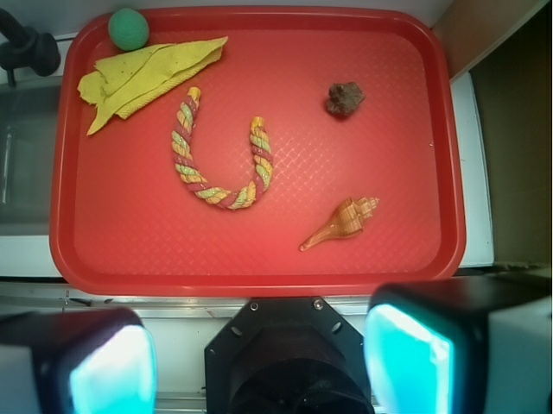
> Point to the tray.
(260, 279)
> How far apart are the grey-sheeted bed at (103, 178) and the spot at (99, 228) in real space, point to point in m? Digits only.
No grey-sheeted bed in view
